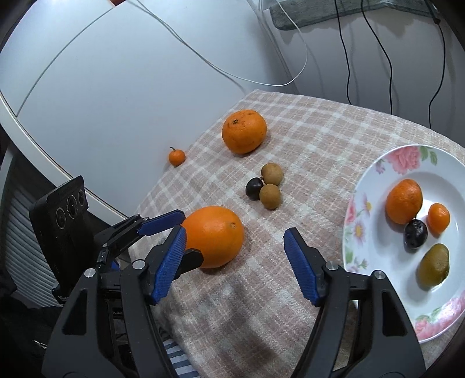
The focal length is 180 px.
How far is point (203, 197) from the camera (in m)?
0.268
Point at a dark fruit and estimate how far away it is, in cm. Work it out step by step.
Pixel: (254, 185)
Opposite edges: (250, 199), (257, 177)
Span in pixels = sqrt((257 - 250)^2 + (199 - 177)^2) = 23 px
Real span: about 2.8 cm
Depth = focal length * real span / span in pixels = 180 * 2.8 / 23 = 21.9 cm
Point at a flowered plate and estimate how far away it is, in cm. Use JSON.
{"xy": [372, 242], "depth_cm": 10.9}
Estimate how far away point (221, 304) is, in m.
0.155
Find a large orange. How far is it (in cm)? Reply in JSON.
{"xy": [214, 228], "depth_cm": 16.1}
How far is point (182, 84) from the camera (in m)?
0.336
